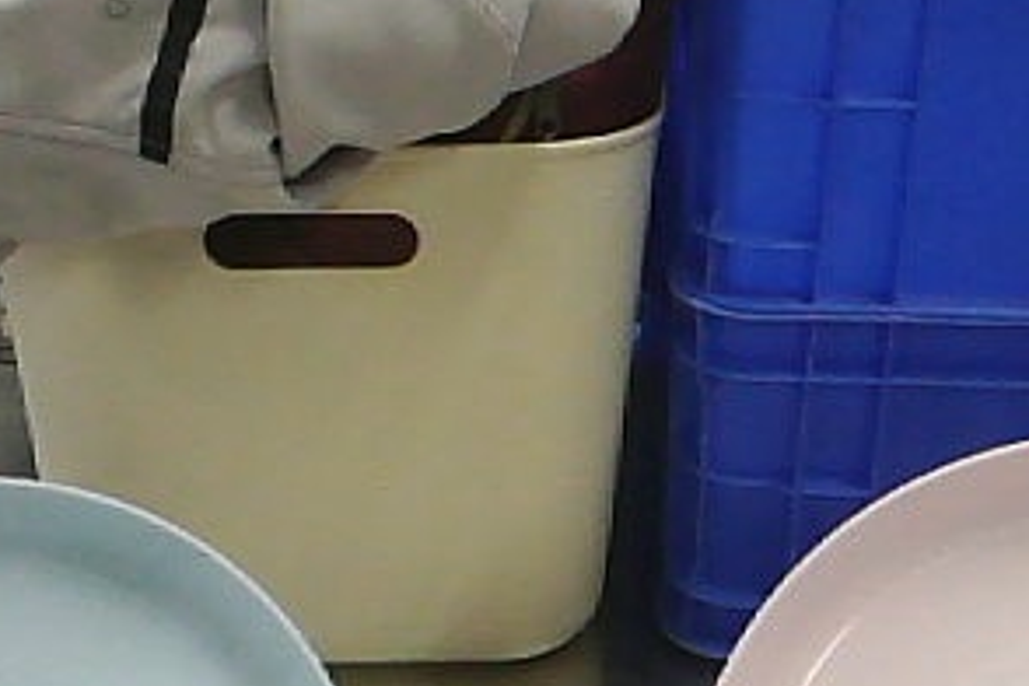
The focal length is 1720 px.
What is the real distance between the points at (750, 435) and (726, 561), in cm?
6.0
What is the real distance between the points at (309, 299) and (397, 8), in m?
0.154
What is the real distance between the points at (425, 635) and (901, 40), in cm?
29.5
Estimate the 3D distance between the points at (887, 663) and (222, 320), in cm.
32.7
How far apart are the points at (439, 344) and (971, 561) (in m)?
0.294
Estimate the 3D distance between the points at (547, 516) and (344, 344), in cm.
10.7
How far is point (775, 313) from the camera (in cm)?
63.4
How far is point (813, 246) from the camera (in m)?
0.627
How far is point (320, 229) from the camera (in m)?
0.626
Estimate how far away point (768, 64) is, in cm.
60.3
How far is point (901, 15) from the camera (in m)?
0.591
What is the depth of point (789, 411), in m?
0.656
